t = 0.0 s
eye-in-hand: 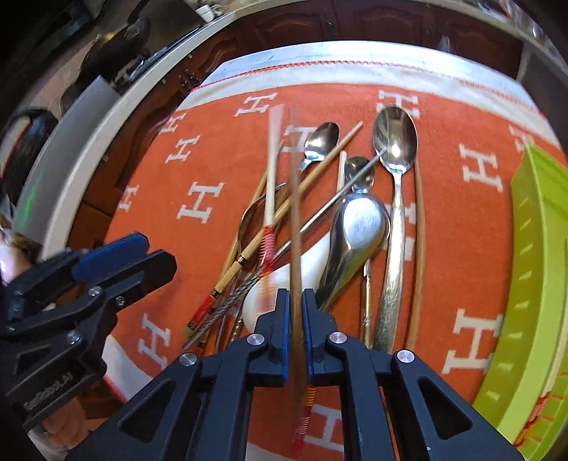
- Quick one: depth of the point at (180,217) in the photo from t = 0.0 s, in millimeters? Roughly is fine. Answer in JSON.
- {"answer_mm": 208}
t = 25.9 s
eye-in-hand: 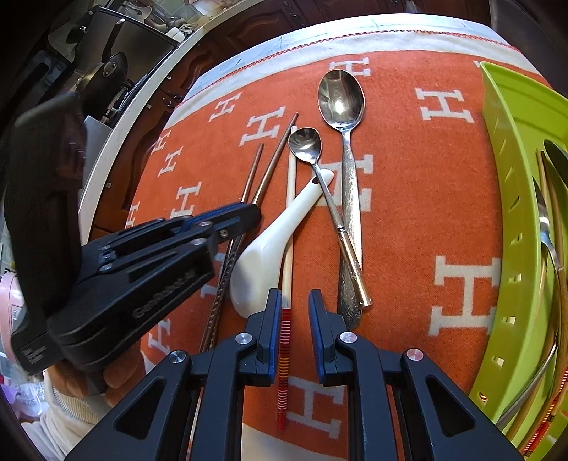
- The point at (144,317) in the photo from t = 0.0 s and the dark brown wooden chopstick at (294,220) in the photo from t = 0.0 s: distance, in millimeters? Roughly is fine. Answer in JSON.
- {"answer_mm": 188}
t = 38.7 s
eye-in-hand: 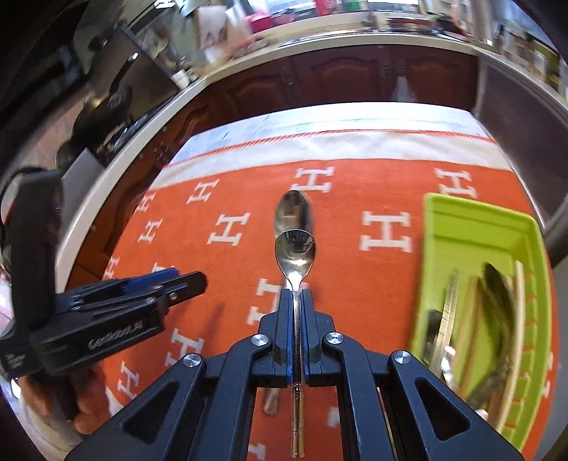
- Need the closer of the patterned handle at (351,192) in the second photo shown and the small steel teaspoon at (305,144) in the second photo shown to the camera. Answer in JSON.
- {"answer": "patterned handle"}
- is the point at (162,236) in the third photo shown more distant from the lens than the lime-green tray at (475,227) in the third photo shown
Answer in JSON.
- {"answer": true}
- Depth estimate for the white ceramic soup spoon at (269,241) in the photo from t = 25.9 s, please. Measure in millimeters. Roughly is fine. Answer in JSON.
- {"answer_mm": 137}
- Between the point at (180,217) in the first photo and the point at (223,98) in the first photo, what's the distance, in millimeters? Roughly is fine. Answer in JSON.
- {"answer_mm": 209}
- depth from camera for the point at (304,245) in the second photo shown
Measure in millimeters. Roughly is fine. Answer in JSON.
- {"answer_mm": 145}
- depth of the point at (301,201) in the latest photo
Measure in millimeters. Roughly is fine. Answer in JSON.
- {"answer_mm": 206}
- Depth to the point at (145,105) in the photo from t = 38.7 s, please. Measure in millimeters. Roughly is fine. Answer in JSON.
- {"answer_mm": 693}
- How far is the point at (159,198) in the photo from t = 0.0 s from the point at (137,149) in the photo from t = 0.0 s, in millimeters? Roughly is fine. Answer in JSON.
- {"answer_mm": 254}
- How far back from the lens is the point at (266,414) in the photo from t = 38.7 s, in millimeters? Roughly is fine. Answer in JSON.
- {"answer_mm": 135}
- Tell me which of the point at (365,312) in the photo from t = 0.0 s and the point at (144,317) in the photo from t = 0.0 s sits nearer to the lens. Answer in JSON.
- {"answer": "point at (365,312) in the photo from t = 0.0 s"}
